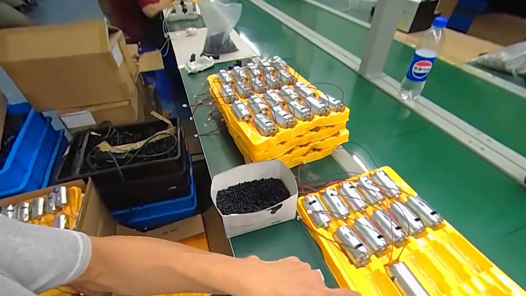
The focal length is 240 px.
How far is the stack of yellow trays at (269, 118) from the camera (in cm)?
62.2
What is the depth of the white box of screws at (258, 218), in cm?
46.8
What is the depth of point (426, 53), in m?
0.693
